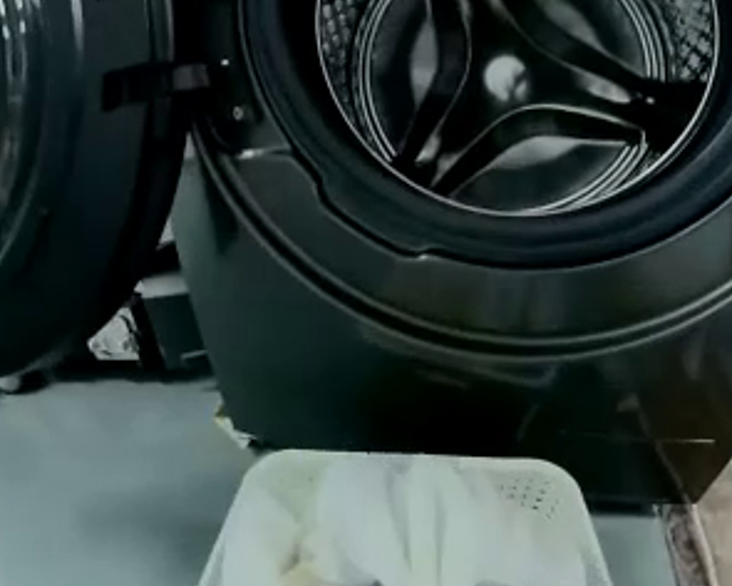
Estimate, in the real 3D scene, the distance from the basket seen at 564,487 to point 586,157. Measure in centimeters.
57.9cm
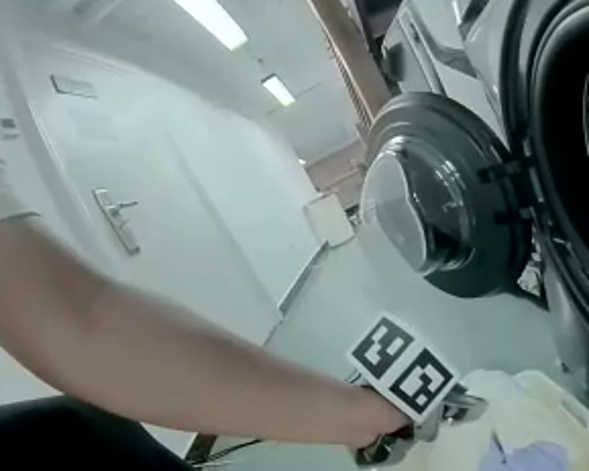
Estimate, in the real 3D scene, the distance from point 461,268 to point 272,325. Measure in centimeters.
167.0cm
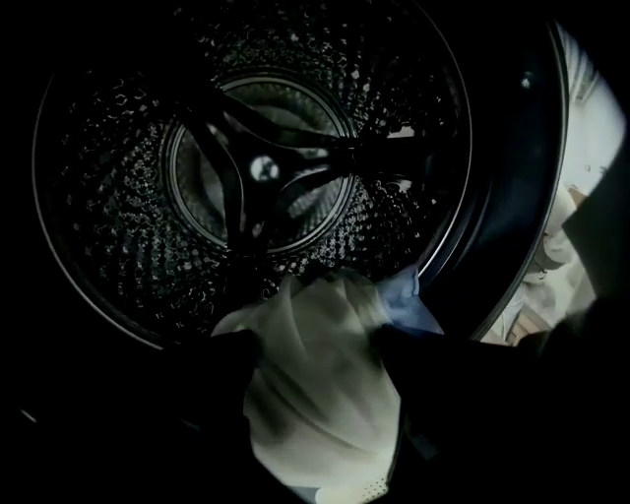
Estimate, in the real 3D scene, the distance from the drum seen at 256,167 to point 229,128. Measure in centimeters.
11.1cm
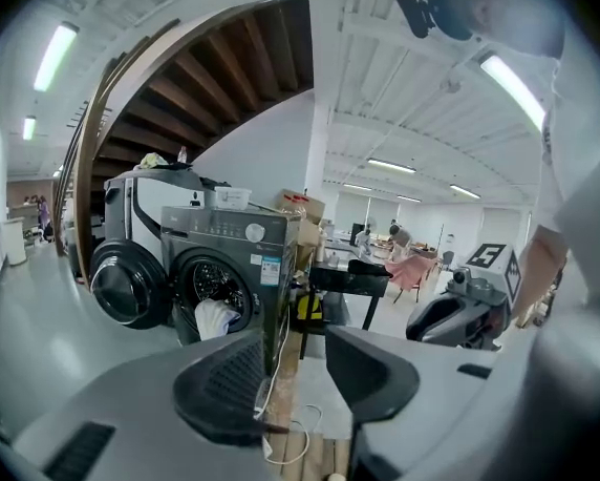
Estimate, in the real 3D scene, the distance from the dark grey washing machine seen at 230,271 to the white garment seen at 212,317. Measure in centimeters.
29.0cm
